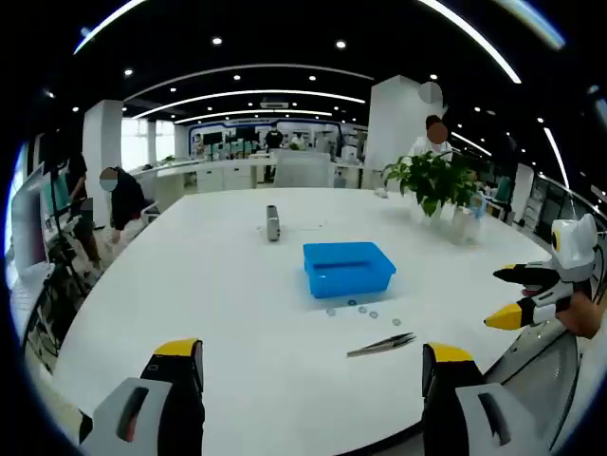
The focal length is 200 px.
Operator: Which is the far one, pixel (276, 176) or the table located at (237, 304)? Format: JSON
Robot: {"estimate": "pixel (276, 176)"}
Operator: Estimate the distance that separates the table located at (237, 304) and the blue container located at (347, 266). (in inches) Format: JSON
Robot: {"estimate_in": 10.0}
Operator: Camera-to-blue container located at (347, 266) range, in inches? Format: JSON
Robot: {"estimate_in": 18.0}
